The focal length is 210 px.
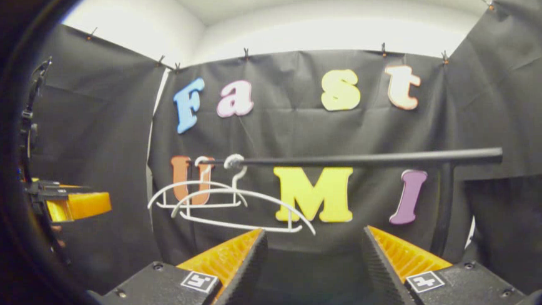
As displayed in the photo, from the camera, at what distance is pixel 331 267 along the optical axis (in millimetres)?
699

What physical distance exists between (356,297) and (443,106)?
1121 millimetres

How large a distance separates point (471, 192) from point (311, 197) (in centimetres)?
74.7

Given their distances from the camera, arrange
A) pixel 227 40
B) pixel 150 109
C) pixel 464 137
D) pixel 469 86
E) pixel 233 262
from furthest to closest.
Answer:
pixel 227 40 → pixel 150 109 → pixel 464 137 → pixel 469 86 → pixel 233 262

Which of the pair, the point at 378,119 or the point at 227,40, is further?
the point at 227,40

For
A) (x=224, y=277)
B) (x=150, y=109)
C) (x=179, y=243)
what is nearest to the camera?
(x=224, y=277)

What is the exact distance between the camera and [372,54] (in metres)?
0.86

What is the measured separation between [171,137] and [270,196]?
67.7cm

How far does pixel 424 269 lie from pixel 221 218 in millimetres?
888

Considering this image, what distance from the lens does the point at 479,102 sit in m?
0.43

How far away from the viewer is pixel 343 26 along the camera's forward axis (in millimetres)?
1488

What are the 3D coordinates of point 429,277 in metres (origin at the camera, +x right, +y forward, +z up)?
(0.076, 0.059, -0.076)

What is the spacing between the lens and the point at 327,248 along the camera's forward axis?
2.376ft

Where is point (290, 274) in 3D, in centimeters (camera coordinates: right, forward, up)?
(5.1, 73.9, -61.5)

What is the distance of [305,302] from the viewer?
68.7 centimetres

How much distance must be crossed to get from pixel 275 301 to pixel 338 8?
2814 mm

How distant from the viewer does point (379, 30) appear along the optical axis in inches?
53.00

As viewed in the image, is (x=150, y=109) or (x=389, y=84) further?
(x=150, y=109)

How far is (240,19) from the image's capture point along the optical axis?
6.547 ft

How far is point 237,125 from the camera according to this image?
941 mm

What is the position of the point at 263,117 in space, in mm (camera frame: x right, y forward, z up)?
(-37, 917, 184)

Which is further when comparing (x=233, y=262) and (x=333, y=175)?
(x=333, y=175)

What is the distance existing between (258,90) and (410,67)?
0.81 metres
